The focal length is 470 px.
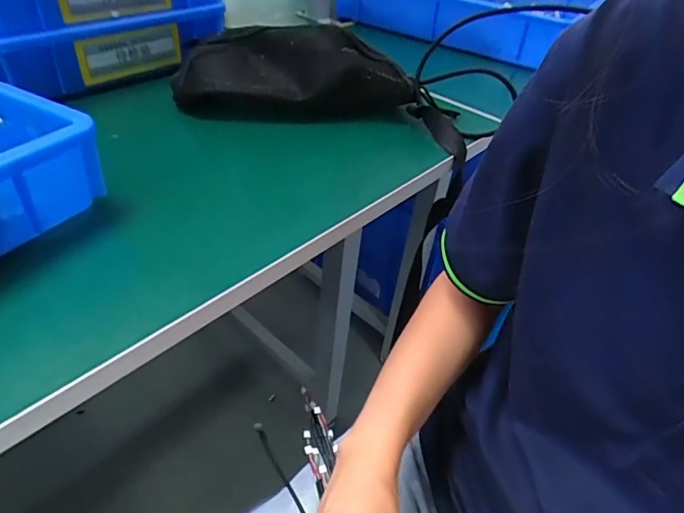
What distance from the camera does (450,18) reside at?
0.787 metres

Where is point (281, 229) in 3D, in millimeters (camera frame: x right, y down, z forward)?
(-98, -44, 758)

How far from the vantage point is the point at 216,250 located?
73.5 cm

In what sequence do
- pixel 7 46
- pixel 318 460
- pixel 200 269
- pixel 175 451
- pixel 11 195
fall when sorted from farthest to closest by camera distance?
pixel 175 451 → pixel 200 269 → pixel 7 46 → pixel 318 460 → pixel 11 195

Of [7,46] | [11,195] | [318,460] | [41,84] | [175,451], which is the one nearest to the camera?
[11,195]

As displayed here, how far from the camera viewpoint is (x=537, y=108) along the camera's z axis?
260 mm

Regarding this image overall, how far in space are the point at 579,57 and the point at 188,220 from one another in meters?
0.576

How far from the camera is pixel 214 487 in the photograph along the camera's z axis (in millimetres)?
1064

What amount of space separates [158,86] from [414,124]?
0.333 metres

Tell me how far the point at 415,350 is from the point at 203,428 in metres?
0.874

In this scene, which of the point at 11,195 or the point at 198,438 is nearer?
the point at 11,195

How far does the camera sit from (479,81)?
640 millimetres

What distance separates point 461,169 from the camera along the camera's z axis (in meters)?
0.533

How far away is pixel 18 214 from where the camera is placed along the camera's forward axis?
339 mm

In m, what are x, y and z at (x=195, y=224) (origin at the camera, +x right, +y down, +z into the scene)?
(-0.218, -0.048, 0.703)

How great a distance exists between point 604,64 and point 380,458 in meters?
0.270

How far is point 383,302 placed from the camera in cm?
121.7

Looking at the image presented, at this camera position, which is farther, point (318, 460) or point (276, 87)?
point (276, 87)

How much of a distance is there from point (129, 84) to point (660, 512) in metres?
0.665

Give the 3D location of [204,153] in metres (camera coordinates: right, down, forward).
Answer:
(-0.172, -0.129, 0.588)

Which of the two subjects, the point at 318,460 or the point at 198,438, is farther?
the point at 198,438

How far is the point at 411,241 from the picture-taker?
916 millimetres

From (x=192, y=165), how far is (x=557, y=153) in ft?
1.562
